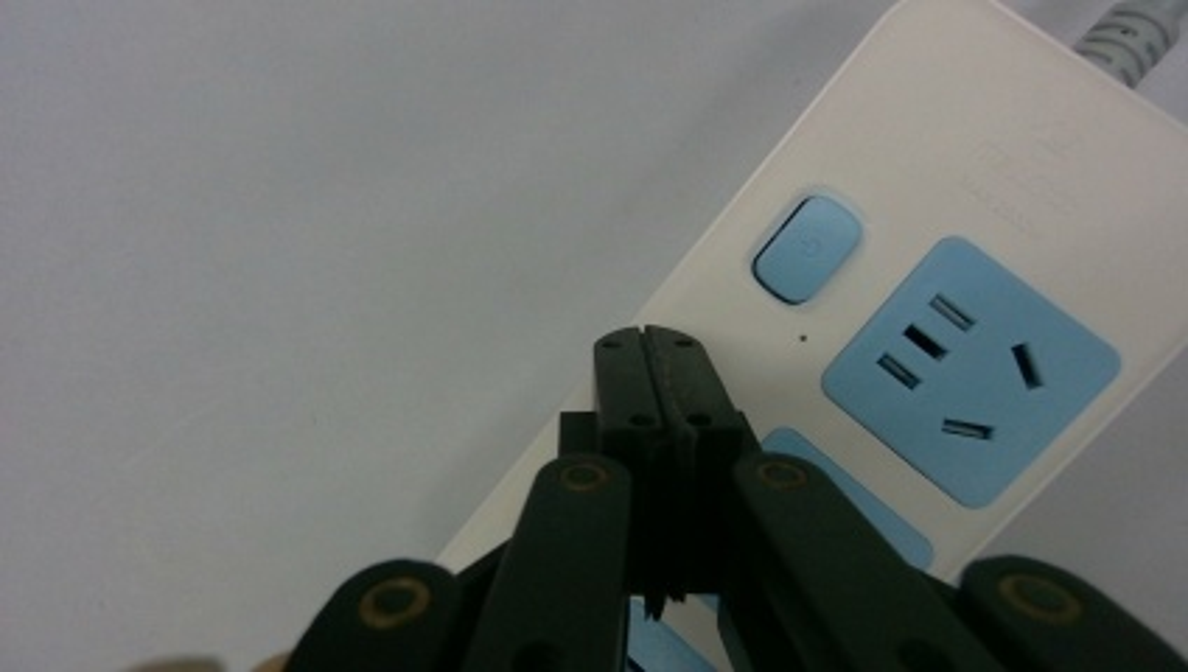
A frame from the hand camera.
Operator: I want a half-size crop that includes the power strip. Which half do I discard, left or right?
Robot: left
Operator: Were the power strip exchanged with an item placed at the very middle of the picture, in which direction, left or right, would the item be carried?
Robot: right
